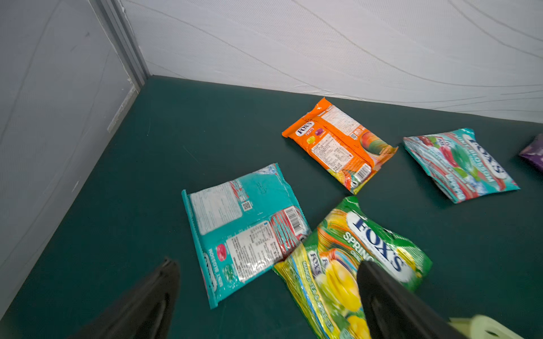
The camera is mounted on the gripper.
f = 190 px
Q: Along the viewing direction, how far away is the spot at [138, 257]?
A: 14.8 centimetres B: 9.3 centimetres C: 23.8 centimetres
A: C: 23.8 centimetres
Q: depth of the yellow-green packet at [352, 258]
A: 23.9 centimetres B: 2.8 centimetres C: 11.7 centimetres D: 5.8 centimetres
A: A: 23.9 centimetres
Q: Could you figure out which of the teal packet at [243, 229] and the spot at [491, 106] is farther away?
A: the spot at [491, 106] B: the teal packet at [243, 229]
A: A: the spot at [491, 106]
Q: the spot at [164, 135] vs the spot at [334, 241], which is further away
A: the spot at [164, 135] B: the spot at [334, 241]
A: A: the spot at [164, 135]
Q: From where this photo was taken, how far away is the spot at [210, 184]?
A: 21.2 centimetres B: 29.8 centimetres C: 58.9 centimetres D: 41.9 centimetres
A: B: 29.8 centimetres
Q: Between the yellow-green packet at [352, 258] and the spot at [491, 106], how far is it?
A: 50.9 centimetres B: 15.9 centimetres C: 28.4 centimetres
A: A: 50.9 centimetres
